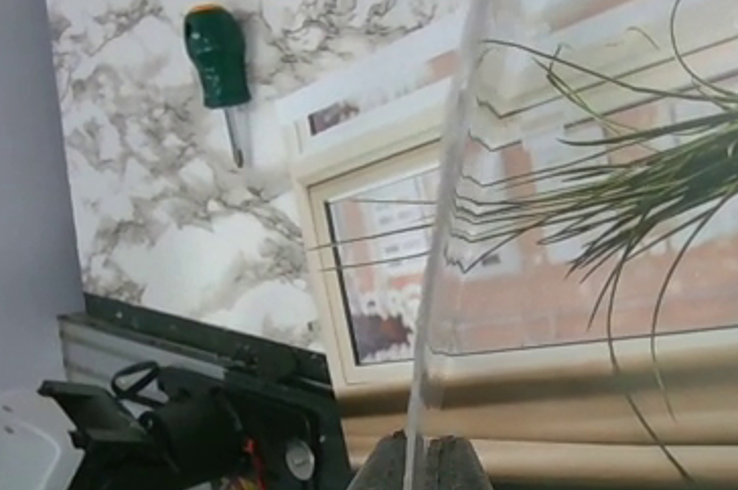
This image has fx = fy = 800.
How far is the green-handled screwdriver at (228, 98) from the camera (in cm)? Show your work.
Physical span ≈ 9.9 cm
Endpoints: (205, 4), (245, 163)
Span in the image = sqrt((245 - 205)^2 + (163 - 4)^2) = 164 px
Depth = focal length * physical span / span in the image = 800 * 9.9 / 164 = 48.3 cm
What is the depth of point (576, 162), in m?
0.36
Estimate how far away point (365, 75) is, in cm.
43.4
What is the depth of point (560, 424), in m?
0.40
